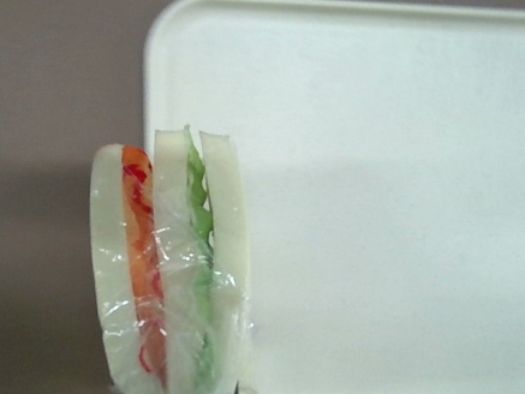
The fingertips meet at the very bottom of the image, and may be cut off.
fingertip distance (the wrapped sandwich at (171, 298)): 4.9 cm
